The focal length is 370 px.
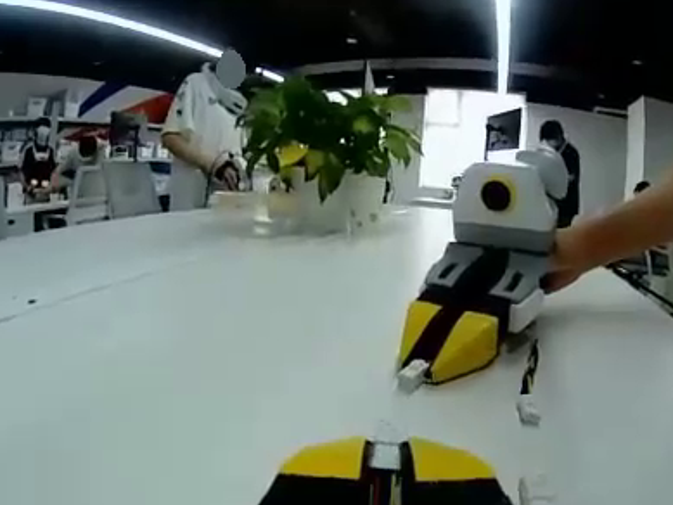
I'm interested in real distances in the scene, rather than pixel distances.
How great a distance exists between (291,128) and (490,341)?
0.56 metres

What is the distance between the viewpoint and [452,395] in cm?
17.1

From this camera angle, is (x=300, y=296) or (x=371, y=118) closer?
(x=300, y=296)

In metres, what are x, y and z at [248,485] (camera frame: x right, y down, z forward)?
(-0.035, 0.082, 0.110)

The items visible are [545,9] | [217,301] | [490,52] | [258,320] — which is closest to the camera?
[258,320]

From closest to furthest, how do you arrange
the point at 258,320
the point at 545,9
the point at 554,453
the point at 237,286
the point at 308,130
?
1. the point at 554,453
2. the point at 258,320
3. the point at 237,286
4. the point at 308,130
5. the point at 545,9

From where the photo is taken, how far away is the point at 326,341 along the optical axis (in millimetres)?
239

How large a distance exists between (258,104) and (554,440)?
72.1 cm

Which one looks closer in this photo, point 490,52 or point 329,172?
point 329,172

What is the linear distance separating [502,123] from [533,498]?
3.09m

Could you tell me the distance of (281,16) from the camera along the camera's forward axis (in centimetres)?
346.4

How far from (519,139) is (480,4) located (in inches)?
61.59

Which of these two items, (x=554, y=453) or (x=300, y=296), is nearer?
(x=554, y=453)

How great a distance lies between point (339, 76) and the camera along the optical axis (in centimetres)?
518.5

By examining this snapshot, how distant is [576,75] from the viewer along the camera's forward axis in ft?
11.62

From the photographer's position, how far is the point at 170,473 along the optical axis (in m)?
0.11

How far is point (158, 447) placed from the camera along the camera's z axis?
123 mm

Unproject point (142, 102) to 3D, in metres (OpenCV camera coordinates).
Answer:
(-3.403, -2.546, 5.251)

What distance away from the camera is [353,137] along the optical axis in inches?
25.80

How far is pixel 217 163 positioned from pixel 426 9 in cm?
306.7

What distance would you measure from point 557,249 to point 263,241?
0.48 meters

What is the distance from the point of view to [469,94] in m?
4.84

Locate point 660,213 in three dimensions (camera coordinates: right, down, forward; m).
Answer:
(0.306, -0.043, 0.246)
